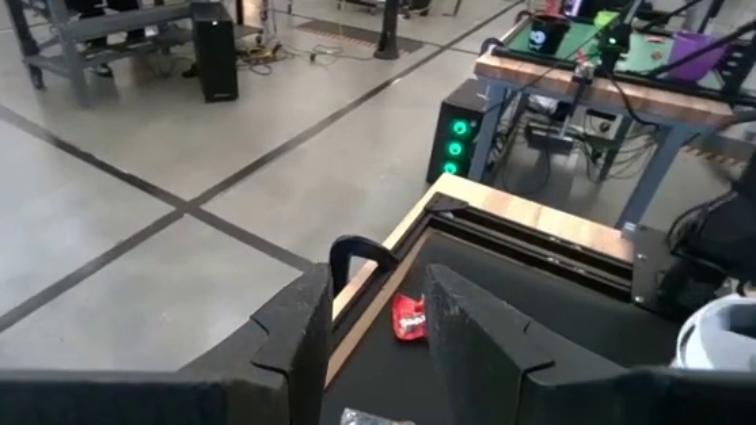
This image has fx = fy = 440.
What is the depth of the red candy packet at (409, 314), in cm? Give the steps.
Real size ≈ 5.6 cm
Edges: (409, 298), (409, 340)
Apparent size = 340 - 298 = 42 px
Distance from the camera = focal length × real size / apparent size = 440 × 5.6 / 42 = 58.7 cm
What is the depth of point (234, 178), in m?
2.466
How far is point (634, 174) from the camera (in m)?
2.520
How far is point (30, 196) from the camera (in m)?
2.221
